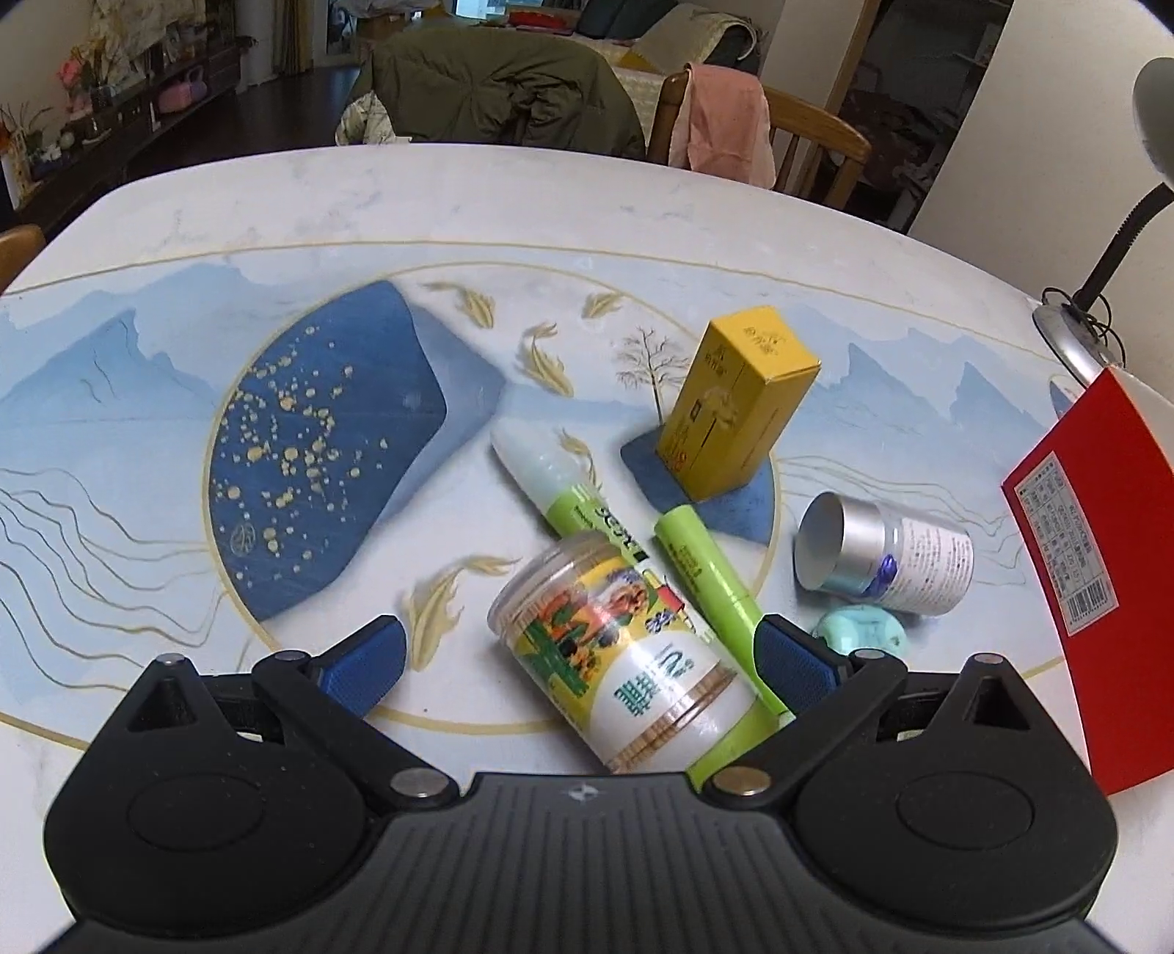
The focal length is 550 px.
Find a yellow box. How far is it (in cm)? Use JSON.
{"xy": [752, 372], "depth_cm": 17.1}
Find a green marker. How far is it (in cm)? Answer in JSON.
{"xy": [715, 584], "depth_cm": 18.5}
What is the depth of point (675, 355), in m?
0.277
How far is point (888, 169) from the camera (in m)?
2.600
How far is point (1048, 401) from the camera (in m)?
0.371
